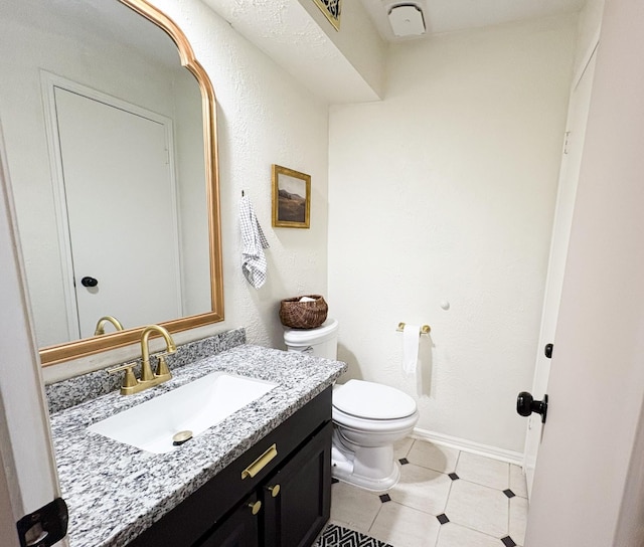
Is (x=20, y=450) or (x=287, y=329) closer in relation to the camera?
(x=20, y=450)

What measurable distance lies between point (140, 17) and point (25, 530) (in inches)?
53.2

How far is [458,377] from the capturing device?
2.06 metres

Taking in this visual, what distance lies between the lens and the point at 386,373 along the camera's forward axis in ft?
7.41

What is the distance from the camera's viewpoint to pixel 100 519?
1.90 feet

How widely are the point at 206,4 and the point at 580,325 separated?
157cm

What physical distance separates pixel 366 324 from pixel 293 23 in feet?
5.56

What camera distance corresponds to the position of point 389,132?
2051mm

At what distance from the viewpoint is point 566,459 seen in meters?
0.63

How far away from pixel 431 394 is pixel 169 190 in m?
1.91

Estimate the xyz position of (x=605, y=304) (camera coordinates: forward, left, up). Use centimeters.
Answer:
(51, -43, -5)

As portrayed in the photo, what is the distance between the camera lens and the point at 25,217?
0.86 meters

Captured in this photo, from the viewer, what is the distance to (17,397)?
1.13ft

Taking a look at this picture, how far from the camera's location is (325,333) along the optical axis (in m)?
1.83

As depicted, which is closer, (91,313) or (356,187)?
(91,313)

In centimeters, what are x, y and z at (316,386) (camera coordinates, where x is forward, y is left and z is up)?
(114, 2, -39)

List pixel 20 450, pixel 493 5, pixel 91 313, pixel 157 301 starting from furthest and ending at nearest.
pixel 493 5
pixel 157 301
pixel 91 313
pixel 20 450

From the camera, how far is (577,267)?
2.31ft

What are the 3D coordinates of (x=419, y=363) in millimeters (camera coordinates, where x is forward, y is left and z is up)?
(2145, -624, -579)

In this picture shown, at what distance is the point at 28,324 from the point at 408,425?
164cm

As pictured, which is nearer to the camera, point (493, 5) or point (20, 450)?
point (20, 450)

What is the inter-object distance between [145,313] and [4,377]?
898mm

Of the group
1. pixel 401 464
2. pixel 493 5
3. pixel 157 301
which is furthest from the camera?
pixel 401 464
